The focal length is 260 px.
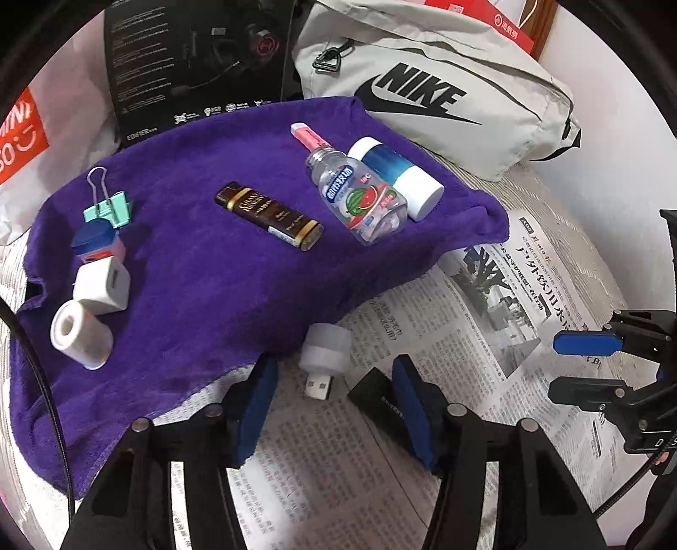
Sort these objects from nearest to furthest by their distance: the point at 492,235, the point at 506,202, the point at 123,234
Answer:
the point at 123,234
the point at 492,235
the point at 506,202

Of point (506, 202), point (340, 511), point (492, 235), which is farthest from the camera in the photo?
point (506, 202)

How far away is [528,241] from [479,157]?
0.389 ft

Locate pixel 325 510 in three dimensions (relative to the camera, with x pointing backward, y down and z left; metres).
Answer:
(-0.092, 0.103, 0.005)

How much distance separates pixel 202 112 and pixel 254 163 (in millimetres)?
138

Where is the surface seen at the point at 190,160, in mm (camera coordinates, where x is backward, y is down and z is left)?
(-189, -123, 133)

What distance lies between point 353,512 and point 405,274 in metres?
0.136

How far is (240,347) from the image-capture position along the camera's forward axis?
0.326 ft

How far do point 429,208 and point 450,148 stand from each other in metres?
0.145

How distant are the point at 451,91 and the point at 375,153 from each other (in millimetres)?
149

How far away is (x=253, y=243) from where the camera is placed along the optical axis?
15.6 cm

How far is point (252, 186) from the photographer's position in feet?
0.598

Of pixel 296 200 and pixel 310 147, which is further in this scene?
pixel 310 147

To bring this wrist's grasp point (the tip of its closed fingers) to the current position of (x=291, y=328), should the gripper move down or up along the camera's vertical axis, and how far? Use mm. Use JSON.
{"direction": "up", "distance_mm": 19}

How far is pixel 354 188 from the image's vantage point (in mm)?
154

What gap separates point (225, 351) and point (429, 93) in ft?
0.997

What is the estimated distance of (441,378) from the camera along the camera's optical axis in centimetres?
13.7

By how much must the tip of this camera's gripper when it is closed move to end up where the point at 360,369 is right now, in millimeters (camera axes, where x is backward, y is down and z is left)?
(-2, 5, -14)

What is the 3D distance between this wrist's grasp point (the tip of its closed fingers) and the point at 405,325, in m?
0.049

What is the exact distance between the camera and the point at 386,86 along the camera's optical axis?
0.216m

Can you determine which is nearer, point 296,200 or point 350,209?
point 350,209

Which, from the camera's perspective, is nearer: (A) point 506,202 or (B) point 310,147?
(B) point 310,147

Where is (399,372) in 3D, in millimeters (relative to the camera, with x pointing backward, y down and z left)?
(-110, 35, -29)

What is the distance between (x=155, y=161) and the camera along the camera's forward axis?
0.170 meters

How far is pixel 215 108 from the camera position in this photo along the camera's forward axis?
22.7cm

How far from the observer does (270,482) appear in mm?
97

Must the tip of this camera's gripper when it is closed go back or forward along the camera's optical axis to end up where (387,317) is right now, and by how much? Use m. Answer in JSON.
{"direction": "forward", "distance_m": 0.019}
